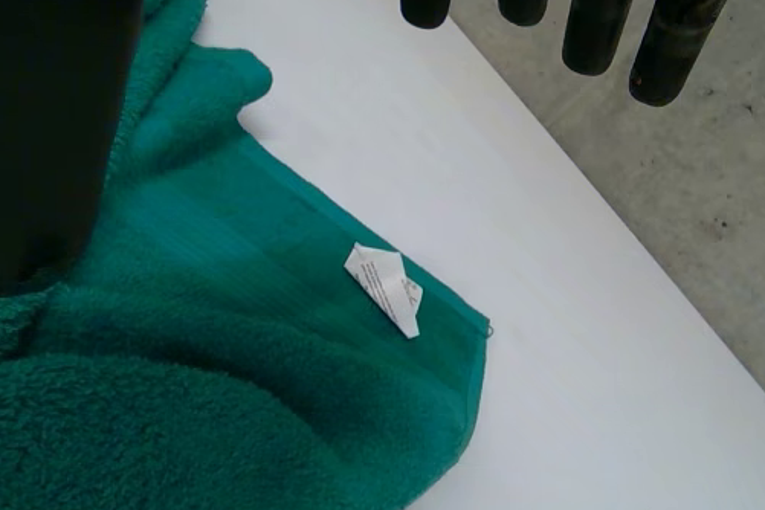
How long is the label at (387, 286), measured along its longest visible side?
Somewhere around 0.048 m.

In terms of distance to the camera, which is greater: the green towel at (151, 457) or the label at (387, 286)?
The label is farther.

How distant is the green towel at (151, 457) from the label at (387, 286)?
Best guess: 0.167 m.

